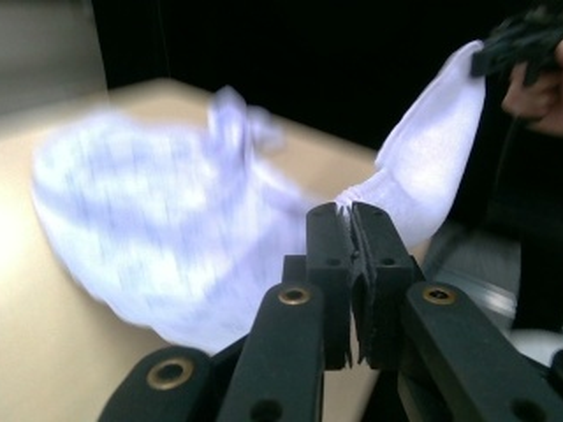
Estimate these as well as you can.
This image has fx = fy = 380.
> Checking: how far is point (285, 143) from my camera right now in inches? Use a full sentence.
The image puts point (285, 143) at a depth of 26.2 inches.
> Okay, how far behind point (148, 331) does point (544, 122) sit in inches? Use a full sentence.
Point (544, 122) sits deeper in the scene than point (148, 331), by 3.0 inches.
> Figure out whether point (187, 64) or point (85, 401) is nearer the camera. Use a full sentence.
Weighing point (85, 401) against point (187, 64) for camera distance, the nearer is point (85, 401).
